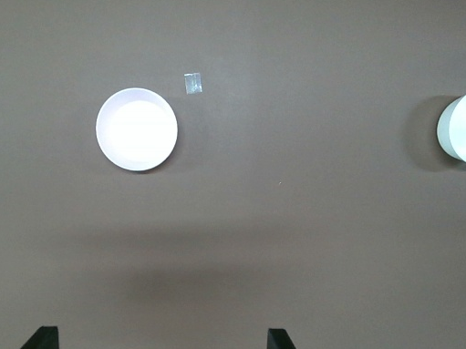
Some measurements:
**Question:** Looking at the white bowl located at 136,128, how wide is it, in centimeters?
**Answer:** I'd say 12.4 cm.

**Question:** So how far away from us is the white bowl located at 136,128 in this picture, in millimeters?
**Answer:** Looks like 552 mm.

